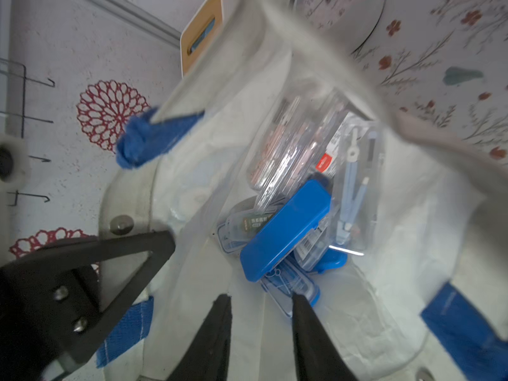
the blue case at (285, 230) side relative to gripper (left/right):
right
forward TCP travel left to the blue case at (285, 230) (cm):
16.5
